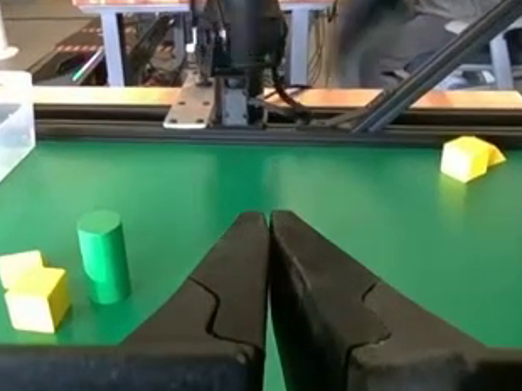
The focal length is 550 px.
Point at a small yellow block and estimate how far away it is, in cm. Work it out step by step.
Location: (470, 154)
Endpoints: (441, 170), (491, 145)
Apparent span = √((491 - 441)² + (170 - 145)²) = 56 px
Real span ≈ 5.1 cm
Distance = focal length · real span / apparent span = 550 · 5.1 / 56 = 50.1 cm
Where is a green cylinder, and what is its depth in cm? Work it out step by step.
Location: (103, 248)
Endpoints: (97, 211), (111, 302)
Apparent span = √((111 - 97)² + (302 - 211)²) = 92 px
Real span ≈ 6.6 cm
Distance = focal length · real span / apparent span = 550 · 6.6 / 92 = 39.5 cm
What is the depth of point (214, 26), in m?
0.558
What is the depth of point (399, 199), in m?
0.491
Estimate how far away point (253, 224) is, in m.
0.098
